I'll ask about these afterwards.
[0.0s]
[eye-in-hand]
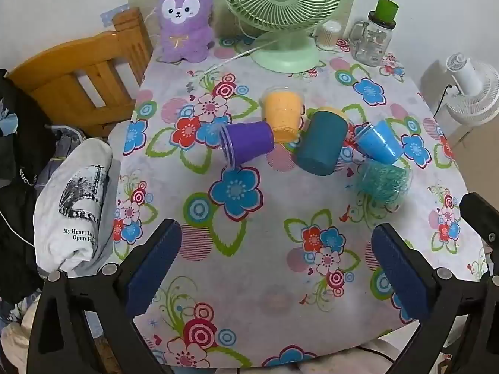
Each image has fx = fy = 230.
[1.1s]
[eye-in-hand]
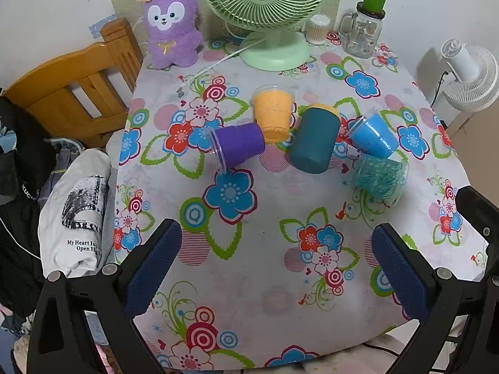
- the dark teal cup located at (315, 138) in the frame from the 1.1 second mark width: 6.7 cm
